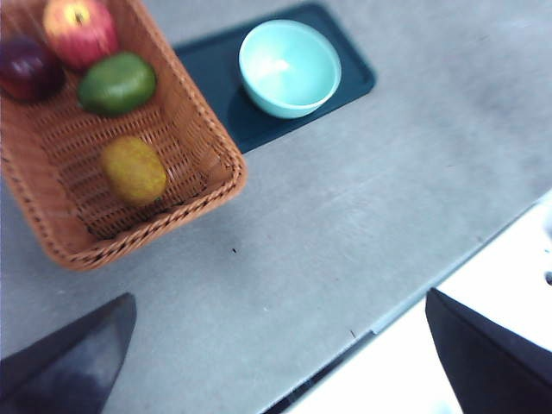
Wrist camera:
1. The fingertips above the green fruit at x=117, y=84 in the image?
No.
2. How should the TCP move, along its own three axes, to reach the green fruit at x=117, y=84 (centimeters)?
Left 17.0 centimetres, up 4.8 centimetres and forward 31.8 centimetres.
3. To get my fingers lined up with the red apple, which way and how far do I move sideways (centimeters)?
Left 20.4 centimetres.
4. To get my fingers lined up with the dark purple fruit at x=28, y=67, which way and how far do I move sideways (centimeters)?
Left 25.0 centimetres.
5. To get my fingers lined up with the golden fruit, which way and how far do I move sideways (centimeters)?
Left 14.3 centimetres.
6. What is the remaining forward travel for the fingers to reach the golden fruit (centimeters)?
Approximately 26.1 centimetres.
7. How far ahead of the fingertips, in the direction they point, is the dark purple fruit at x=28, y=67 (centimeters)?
Approximately 30.2 centimetres.
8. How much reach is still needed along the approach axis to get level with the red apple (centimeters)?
Approximately 32.5 centimetres.
